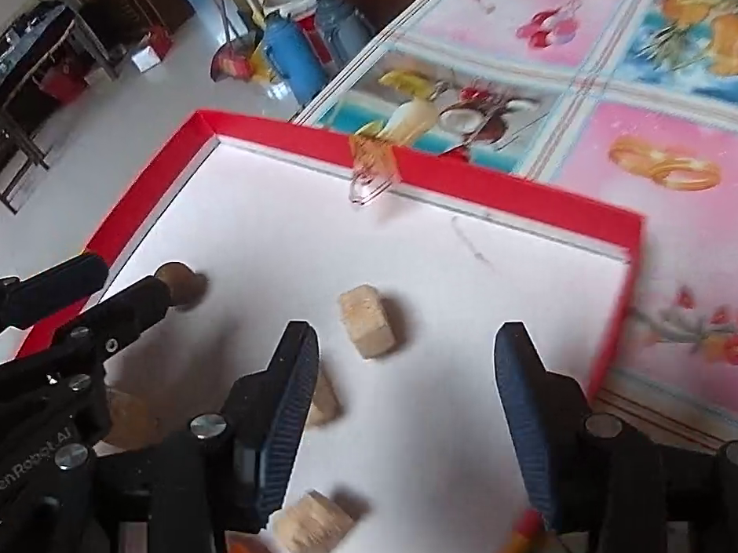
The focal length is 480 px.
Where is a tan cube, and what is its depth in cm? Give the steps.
Pixel: (365, 320)
Endpoints: (353, 289), (378, 355)
Size in pixels = sqrt((378 - 353)^2 + (355 - 289)^2) = 71 px
Actual size: about 2.6 cm
Depth = focal length * actual size / size in pixels = 480 * 2.6 / 71 = 17.6 cm
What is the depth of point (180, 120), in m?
2.087
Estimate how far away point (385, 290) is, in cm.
19.8
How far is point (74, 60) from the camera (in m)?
3.162
